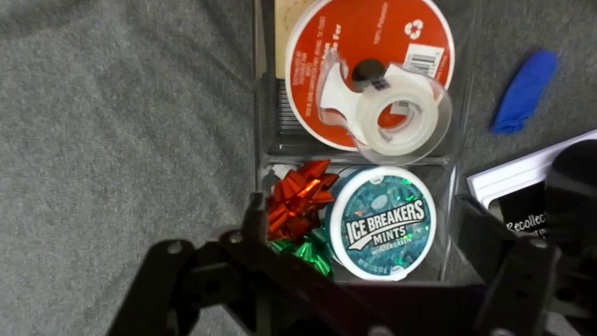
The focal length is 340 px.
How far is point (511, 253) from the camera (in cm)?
10.6
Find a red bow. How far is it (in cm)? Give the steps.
Position in the image: (298, 200)
Endpoints: (274, 241), (324, 160)
Span in the image = √((324 − 274)² + (241 − 160)²) = 95 px
True span ≈ 6.5 cm
Distance = focal length × true span ÷ span in the image = 340 × 6.5 ÷ 95 = 23.3 cm
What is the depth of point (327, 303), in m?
0.079
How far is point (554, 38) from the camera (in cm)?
24.8
